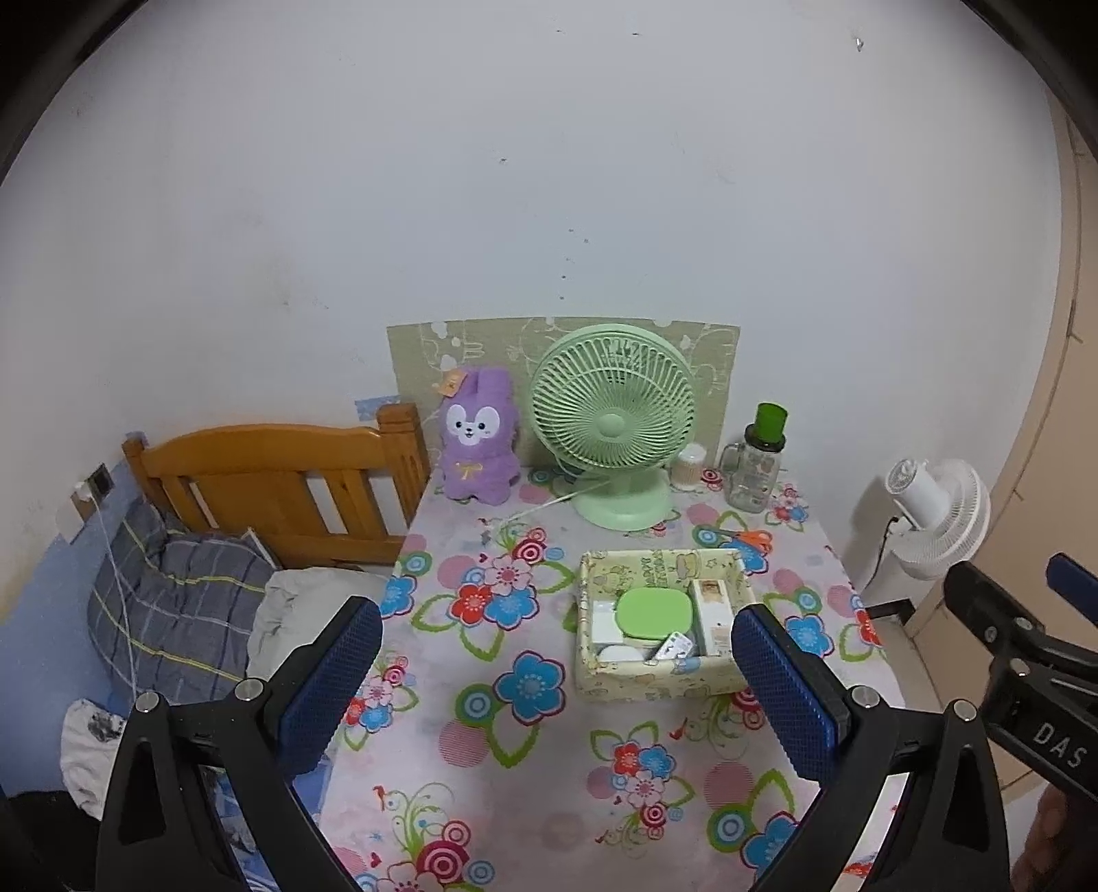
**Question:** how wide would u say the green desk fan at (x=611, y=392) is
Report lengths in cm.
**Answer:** My estimate is 20.7 cm.

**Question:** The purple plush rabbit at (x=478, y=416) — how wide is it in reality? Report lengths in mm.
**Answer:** Looks like 118 mm.

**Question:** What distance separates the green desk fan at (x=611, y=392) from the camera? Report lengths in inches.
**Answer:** The depth is 18.5 in.

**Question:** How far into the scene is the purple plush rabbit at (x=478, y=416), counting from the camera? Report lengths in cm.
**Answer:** About 65.7 cm from the camera.

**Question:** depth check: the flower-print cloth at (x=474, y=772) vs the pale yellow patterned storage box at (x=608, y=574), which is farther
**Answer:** I think the pale yellow patterned storage box.

